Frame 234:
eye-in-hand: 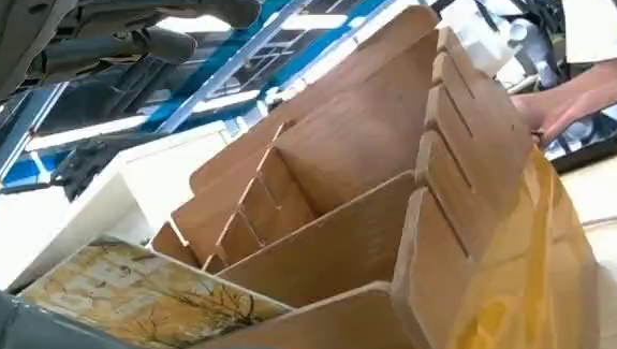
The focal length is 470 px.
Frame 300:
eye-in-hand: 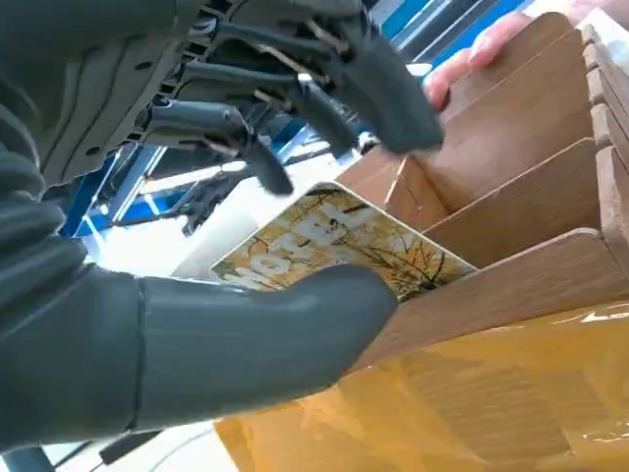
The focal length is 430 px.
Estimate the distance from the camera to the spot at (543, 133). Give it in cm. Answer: 19.4 centimetres
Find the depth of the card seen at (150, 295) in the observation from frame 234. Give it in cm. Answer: 11.0 centimetres
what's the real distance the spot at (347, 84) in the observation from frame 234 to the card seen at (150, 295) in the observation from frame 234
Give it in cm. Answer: 14.5 centimetres
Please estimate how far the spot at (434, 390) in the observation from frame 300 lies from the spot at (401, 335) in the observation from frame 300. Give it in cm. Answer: 1.9 centimetres
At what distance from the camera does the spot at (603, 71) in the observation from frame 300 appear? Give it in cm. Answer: 14.3 centimetres
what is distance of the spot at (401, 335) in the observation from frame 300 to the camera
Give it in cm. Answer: 13.1 centimetres
